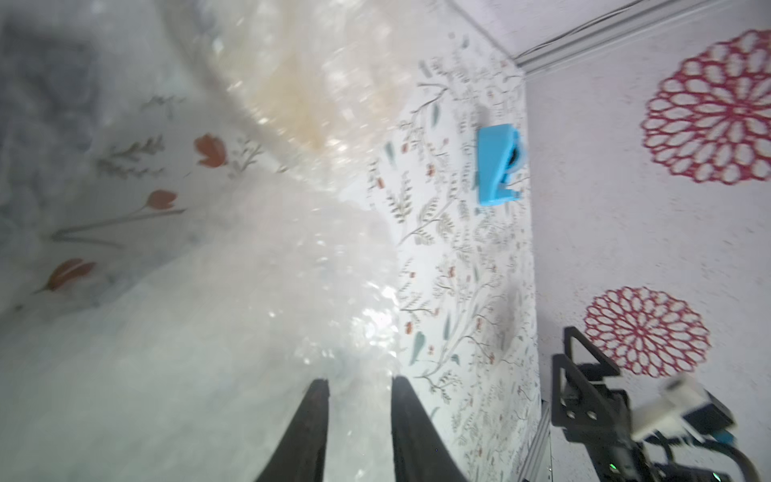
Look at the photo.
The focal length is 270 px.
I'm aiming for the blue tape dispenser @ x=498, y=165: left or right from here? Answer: right
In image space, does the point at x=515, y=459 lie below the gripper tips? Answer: yes
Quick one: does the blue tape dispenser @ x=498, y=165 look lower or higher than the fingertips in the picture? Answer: higher
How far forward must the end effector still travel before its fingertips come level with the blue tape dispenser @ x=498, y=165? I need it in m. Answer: 0.279
